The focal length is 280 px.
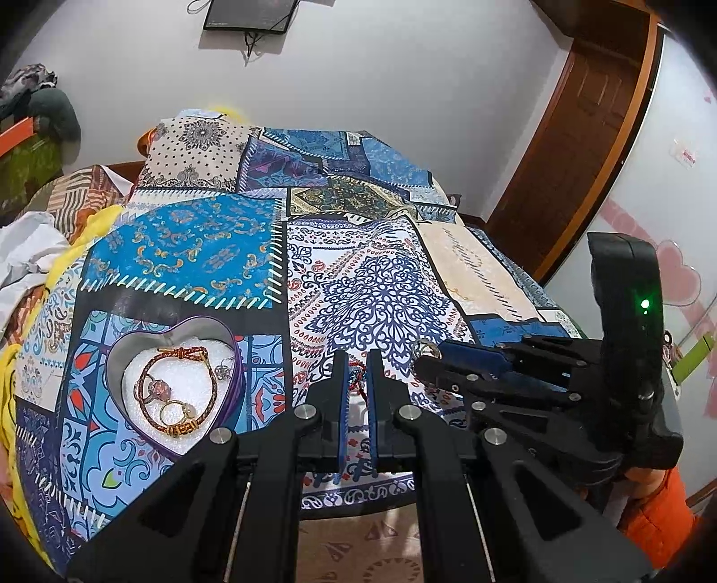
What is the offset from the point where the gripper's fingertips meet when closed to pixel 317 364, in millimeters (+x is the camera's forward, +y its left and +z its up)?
(51, 28, -17)

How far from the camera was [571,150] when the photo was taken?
1.289 meters

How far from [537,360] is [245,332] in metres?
0.224

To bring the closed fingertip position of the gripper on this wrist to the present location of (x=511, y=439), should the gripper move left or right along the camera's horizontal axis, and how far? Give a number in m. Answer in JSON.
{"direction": "right", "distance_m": 0.044}

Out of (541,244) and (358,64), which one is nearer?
(358,64)

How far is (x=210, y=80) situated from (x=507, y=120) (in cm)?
194.2

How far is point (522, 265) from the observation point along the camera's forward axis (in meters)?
1.761

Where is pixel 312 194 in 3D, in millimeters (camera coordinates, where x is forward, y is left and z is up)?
(449, 81, 162)

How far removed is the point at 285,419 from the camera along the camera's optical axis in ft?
0.246

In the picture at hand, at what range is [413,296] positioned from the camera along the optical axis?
23.9cm

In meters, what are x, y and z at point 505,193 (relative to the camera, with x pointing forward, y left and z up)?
(1.935, -1.196, 0.782)

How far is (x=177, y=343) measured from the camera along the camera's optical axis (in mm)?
161

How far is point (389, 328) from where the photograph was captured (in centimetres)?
20.8

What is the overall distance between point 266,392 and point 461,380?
0.436 feet

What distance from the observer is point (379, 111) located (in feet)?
4.325

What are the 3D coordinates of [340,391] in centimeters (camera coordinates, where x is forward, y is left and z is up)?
(9.0, 0.6, -3.5)

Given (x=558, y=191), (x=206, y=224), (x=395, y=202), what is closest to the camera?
(x=206, y=224)

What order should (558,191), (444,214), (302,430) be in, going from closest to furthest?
(302,430)
(444,214)
(558,191)

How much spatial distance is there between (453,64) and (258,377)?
5.990 feet

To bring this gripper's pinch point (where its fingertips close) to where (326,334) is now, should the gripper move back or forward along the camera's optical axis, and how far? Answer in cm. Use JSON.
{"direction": "forward", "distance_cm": 8.4}

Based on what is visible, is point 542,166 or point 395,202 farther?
point 542,166

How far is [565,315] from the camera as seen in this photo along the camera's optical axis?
349 millimetres

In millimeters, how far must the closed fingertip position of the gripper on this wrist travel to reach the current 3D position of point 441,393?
81

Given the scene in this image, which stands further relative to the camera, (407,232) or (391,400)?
(407,232)

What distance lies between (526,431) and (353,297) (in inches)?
7.01

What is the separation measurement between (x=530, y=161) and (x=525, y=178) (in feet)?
0.489

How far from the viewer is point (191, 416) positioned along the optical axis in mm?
129
